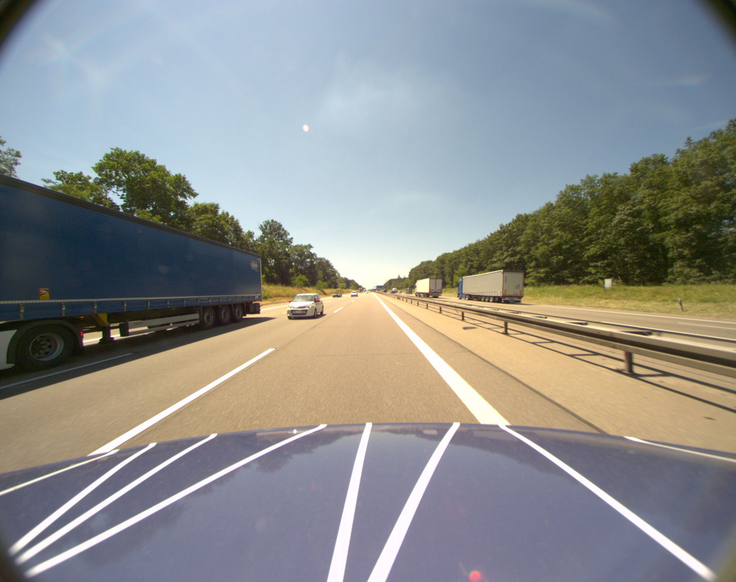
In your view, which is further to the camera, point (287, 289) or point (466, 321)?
point (287, 289)

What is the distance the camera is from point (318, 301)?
51.5 feet

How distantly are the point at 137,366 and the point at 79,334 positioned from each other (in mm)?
1737

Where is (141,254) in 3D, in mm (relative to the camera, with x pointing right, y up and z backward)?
(-7099, 1231, -8057)

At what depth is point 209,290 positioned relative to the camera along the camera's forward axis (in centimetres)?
1136

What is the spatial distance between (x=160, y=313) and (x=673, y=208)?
160 ft

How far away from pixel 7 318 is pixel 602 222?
67.9m

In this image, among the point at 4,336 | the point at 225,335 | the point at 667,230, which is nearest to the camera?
the point at 4,336

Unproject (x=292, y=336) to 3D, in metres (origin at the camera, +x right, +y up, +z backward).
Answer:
(-2.89, -1.61, -9.70)

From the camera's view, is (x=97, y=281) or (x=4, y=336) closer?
(x=4, y=336)

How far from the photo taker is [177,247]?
9.59 meters

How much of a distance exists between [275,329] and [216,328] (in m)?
3.33

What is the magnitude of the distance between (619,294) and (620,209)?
20933mm

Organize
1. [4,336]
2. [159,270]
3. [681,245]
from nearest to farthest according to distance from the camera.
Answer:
1. [4,336]
2. [159,270]
3. [681,245]

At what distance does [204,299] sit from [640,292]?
3595 centimetres

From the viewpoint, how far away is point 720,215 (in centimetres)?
3162

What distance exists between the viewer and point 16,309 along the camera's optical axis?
5.20 m

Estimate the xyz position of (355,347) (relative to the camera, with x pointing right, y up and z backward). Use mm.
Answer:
(-411, -1561, -7500)

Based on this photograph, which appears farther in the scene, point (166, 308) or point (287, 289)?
point (287, 289)

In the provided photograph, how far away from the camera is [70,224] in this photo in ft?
20.3

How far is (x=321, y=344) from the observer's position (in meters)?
8.06

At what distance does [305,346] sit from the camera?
7.90 m

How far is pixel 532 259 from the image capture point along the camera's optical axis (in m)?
70.1
